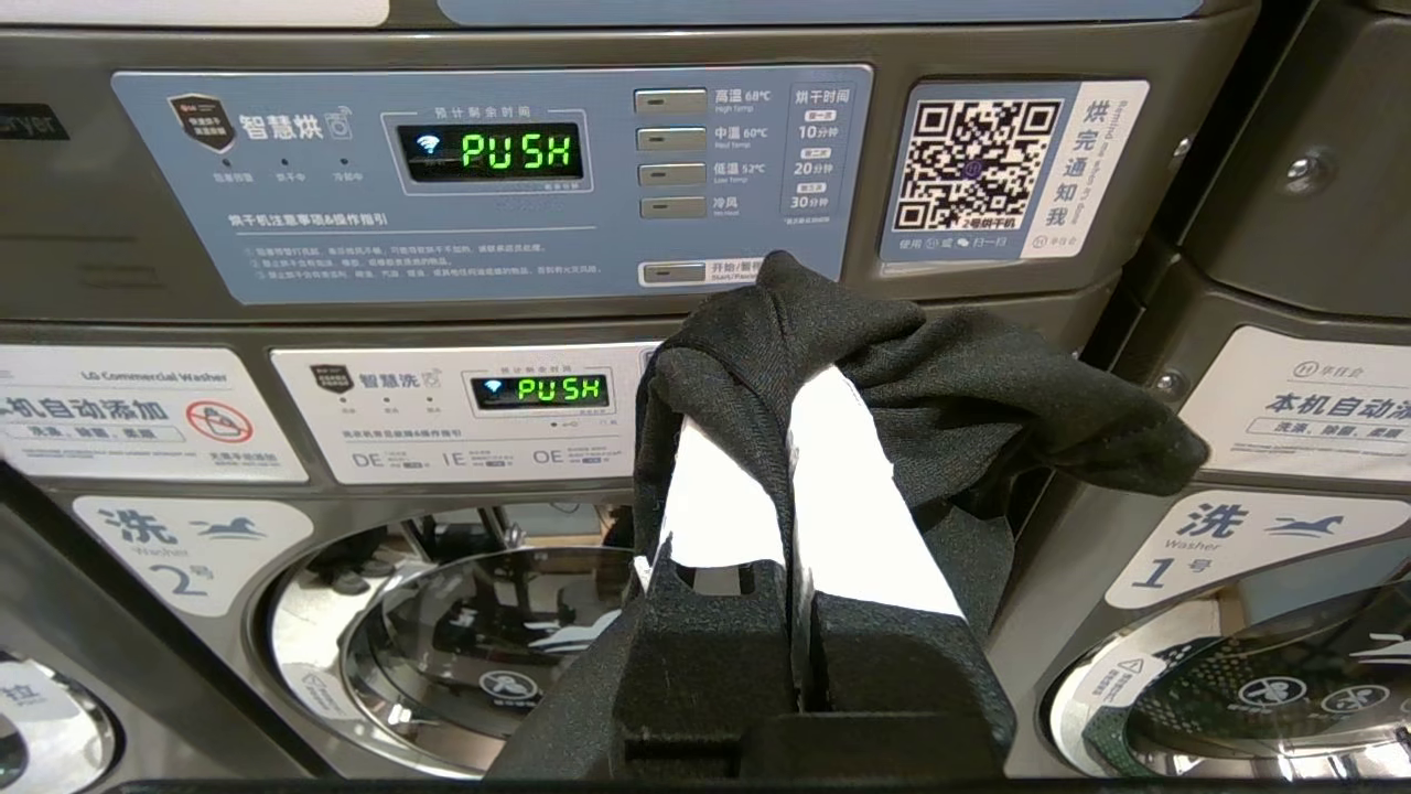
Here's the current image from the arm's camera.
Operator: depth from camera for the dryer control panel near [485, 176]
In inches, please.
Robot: 11.3 in
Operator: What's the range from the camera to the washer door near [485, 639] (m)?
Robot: 0.595 m
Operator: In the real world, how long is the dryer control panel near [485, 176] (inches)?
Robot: 10.8 in
